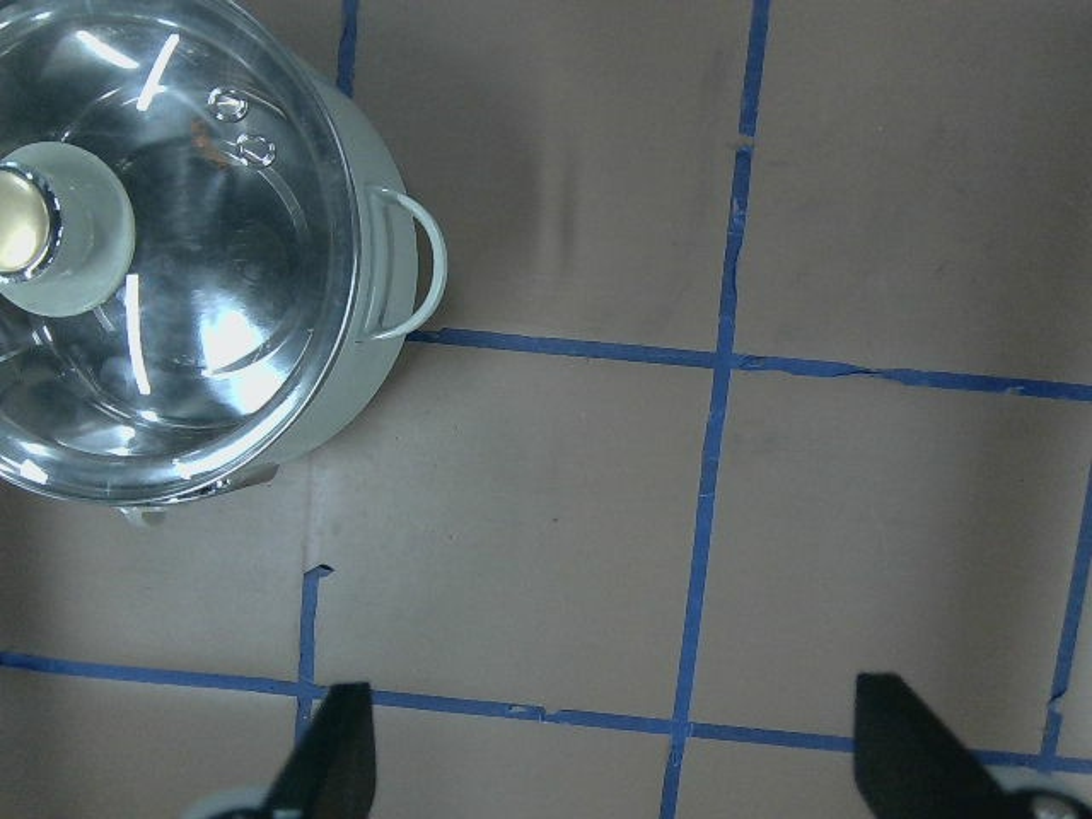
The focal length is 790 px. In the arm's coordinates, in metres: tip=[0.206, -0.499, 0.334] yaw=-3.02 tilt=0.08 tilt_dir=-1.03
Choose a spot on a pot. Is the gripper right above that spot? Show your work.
Pot: pixel (210, 214)
Spot straight below the gripper: (587, 478)
Offset right in the picture ≈ -0.209 m
Offset up in the picture ≈ 0.161 m
Picture right, in the arm's axes = (cos(yaw), sin(yaw)) = (cos(-3.02), sin(-3.02)) = (-0.993, -0.121)
Picture up, in the arm's axes = (-sin(yaw), cos(yaw)) = (0.121, -0.993)
Move = offset right × picture right + offset up × picture up = -0.209 × (-0.993, -0.121) + 0.161 × (0.121, -0.993) = (0.227, -0.135) m
Goal = tip + move = (0.206, -0.499) + (0.227, -0.135) = (0.433, -0.634) m
Distance to move = √(0.227² + (-0.135)²) = 0.264 m
Lined up (within 0.02 m)? 0.264 ≥ 0.02, so no
